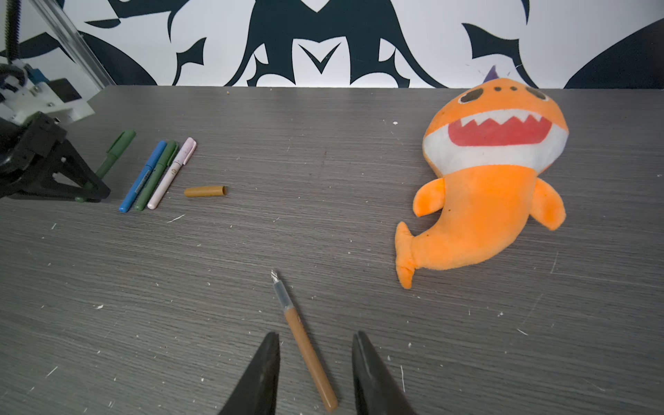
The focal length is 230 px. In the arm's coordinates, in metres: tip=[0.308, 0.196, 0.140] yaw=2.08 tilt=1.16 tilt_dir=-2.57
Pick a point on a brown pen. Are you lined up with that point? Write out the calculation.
Brown pen: pixel (305, 341)
Spot straight below the gripper: (338, 379)
Offset right in the picture ≈ -0.027 m
Offset up in the picture ≈ 0.026 m
Picture right, in the arm's axes = (cos(yaw), sin(yaw)) = (cos(2.08), sin(2.08)) = (-0.487, 0.873)
Picture up, in the arm's axes = (-sin(yaw), cos(yaw)) = (-0.873, -0.487)
Move = offset right · picture right + offset up · picture up = -0.027 · (-0.487, 0.873) + 0.026 · (-0.873, -0.487) = (-0.010, -0.036) m
Goal = tip + move = (0.308, 0.196) + (-0.010, -0.036) = (0.298, 0.160) m
Distance to move = √((-0.010)² + (-0.036)²) = 0.037 m
Lined up (within 0.02 m)? 0.037 ≥ 0.02, so no
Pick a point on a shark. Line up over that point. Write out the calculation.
Shark: pixel (485, 180)
Spot straight below the gripper: (338, 379)
Offset right in the picture ≈ 0.149 m
Offset up in the picture ≈ 0.133 m
Picture right, in the arm's axes = (cos(yaw), sin(yaw)) = (cos(2.08), sin(2.08)) = (-0.487, 0.873)
Picture up, in the arm's axes = (-sin(yaw), cos(yaw)) = (-0.873, -0.487)
Move = offset right · picture right + offset up · picture up = 0.149 · (-0.487, 0.873) + 0.133 · (-0.873, -0.487) = (-0.189, 0.065) m
Goal = tip + move = (0.308, 0.196) + (-0.189, 0.065) = (0.119, 0.261) m
Distance to move = √((-0.189)² + 0.065²) = 0.200 m
Lined up before the move (within 0.02 m)? 0.200 ≥ 0.02, so no
